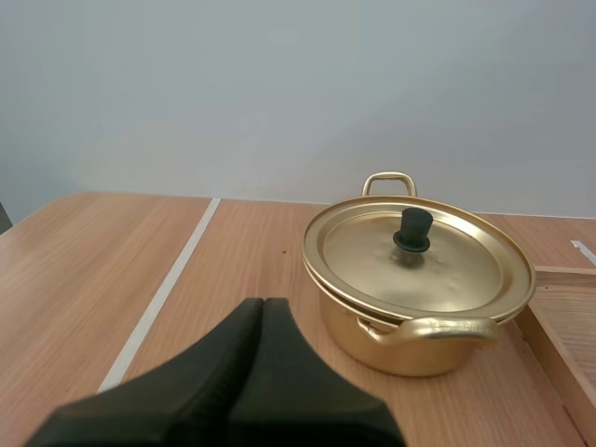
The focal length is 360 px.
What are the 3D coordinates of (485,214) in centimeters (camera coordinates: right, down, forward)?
(24.5, -1.1, 48.8)

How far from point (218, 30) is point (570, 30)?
14.41 inches

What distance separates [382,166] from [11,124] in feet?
1.587

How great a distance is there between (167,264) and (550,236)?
0.452m

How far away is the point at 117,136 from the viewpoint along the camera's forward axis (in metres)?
0.466

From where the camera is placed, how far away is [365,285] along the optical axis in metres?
0.245

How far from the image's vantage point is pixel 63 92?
43.9 cm

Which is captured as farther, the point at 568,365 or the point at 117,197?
the point at 117,197

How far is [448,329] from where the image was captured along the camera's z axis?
0.184 m

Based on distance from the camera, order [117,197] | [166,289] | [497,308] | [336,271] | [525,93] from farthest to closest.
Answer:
[117,197], [525,93], [166,289], [336,271], [497,308]

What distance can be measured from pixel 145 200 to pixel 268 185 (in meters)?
0.169

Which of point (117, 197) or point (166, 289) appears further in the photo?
point (117, 197)

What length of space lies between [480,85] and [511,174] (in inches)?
5.00

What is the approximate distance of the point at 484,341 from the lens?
185 millimetres

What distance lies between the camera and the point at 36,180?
508 mm

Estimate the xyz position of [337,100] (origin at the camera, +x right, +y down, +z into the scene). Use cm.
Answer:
(3.8, -14.4, 42.4)

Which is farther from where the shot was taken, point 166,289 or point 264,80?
point 264,80

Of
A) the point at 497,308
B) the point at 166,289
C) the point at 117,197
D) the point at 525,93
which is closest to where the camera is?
the point at 497,308

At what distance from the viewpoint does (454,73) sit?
1.304 feet

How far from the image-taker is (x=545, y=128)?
42.2cm

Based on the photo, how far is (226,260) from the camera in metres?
0.382

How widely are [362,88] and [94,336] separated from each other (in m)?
0.363

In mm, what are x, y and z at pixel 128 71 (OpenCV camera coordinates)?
(-207, -178, 421)
